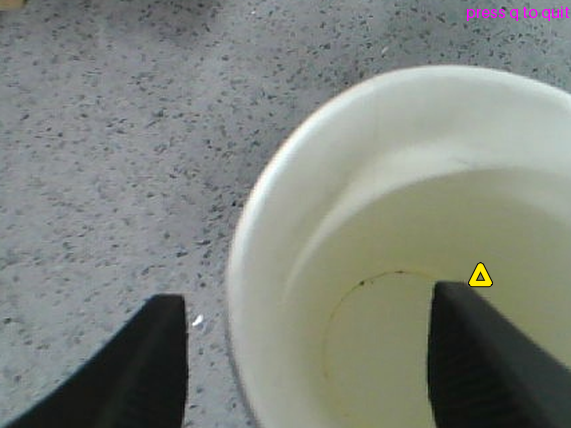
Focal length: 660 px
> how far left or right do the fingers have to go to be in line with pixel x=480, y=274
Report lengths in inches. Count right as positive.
2.1
